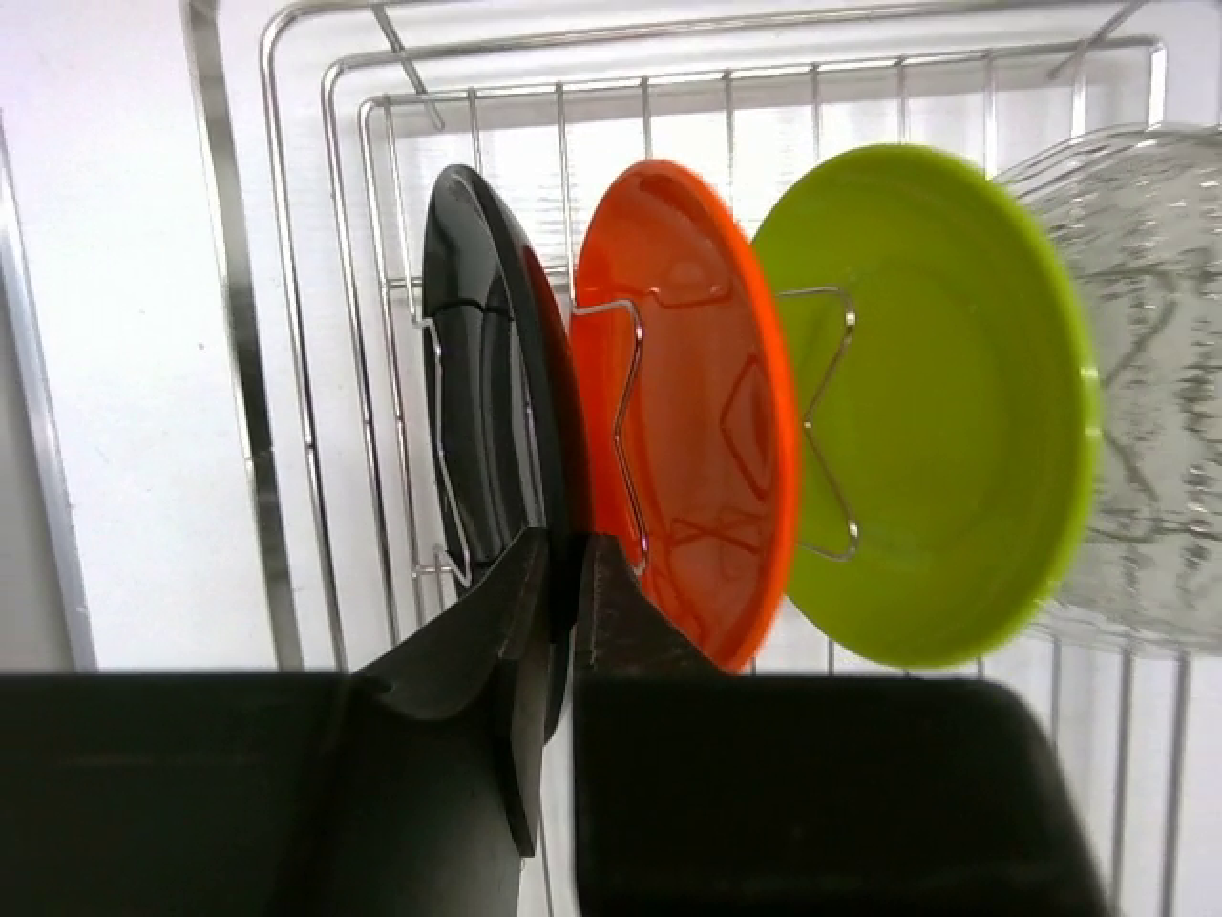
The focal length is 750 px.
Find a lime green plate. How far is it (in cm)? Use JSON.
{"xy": [940, 339], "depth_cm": 19.2}
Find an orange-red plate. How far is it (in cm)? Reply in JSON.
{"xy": [711, 421], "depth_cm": 19.5}
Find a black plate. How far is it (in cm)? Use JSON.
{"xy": [499, 476], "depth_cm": 19.1}
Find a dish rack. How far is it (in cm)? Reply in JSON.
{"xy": [354, 100], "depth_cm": 28.0}
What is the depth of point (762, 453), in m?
0.170
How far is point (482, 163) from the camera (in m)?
0.284
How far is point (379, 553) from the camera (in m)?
0.311
